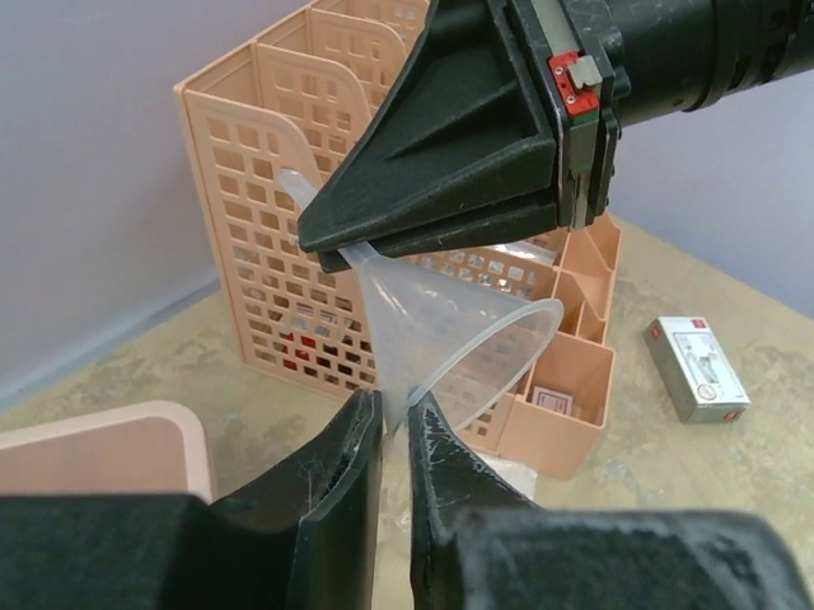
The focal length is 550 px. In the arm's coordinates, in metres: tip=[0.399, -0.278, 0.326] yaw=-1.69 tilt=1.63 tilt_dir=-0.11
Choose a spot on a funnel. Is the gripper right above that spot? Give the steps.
Funnel: pixel (455, 333)
Where the gripper would land: (395, 402)
Gap right in the image ≈ 0.014 m
Gap up in the image ≈ 0.009 m
Image right, in the arm's axes = (cos(yaw), sin(yaw)) = (cos(-1.69), sin(-1.69)) = (-0.119, -0.993)
Image up, in the arm's axes = (-sin(yaw), cos(yaw)) = (0.993, -0.119)
Move = gap right · image right + gap up · image up = 0.014 · (-0.119, -0.993) + 0.009 · (0.993, -0.119) = (0.007, -0.015) m
New position = tip + move = (0.399, -0.278) + (0.007, -0.015) = (0.406, -0.293) m
Distance to move = √(0.007² + (-0.015)²) = 0.017 m
Lined up (within 0.02 m)? 0.017 < 0.02, so yes
